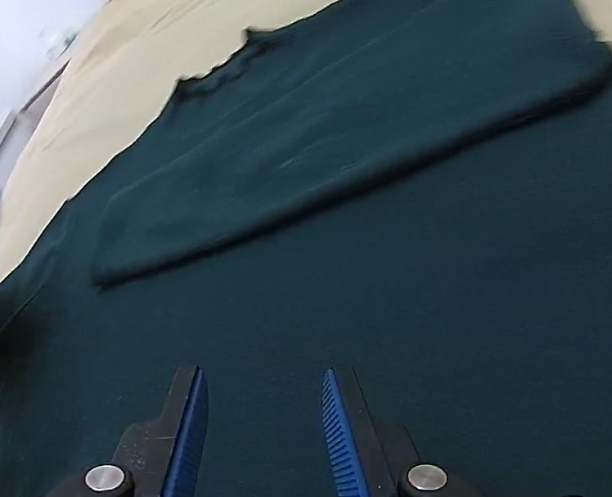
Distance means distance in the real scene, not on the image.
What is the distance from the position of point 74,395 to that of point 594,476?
30.9 centimetres

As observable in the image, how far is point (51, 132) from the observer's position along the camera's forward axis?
0.79 metres

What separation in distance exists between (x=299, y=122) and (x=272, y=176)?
4.5 cm

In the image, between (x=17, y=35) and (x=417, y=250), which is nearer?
(x=417, y=250)

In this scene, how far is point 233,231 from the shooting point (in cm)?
30.3

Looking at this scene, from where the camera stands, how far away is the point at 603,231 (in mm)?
178

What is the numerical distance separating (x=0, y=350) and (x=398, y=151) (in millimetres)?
388

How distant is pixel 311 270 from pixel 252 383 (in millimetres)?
64

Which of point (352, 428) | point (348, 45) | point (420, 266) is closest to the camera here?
point (352, 428)

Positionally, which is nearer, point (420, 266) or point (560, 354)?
point (560, 354)

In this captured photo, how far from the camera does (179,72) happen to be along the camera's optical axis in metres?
0.56

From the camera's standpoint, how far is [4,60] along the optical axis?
1.75 metres

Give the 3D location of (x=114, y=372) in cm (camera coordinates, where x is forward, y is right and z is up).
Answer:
(30.0, -12.1, -7.9)

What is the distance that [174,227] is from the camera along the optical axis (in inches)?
13.36

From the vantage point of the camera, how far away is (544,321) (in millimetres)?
174

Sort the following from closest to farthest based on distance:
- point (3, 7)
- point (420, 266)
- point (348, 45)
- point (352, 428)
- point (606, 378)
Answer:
point (352, 428) < point (606, 378) < point (420, 266) < point (348, 45) < point (3, 7)

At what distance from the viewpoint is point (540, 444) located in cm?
15.0

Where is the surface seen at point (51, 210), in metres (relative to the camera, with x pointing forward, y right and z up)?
(0.553, -0.303, 0.046)

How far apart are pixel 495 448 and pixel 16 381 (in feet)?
1.21

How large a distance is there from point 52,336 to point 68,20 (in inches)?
74.69

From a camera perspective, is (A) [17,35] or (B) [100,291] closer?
(B) [100,291]

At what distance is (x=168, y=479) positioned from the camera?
79 millimetres

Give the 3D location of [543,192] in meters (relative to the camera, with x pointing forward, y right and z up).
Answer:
(0.204, 0.104, 0.024)
